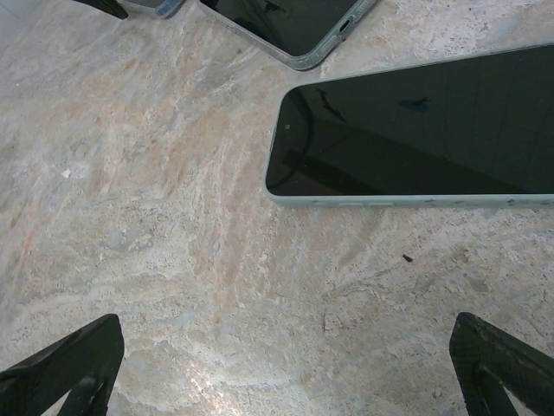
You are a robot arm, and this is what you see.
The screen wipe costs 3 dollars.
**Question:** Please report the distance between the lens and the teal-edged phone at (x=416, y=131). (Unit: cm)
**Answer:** 15.3

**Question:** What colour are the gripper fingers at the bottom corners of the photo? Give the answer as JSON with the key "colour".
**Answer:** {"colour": "black"}

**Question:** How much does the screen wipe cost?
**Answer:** The screen wipe costs 3 dollars.

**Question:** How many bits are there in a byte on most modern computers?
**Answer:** Eight bits

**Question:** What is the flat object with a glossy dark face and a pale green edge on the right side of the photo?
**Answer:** It is a smartphone lying with its screen facing up.

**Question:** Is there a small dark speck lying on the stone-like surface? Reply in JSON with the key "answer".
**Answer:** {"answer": "yes"}

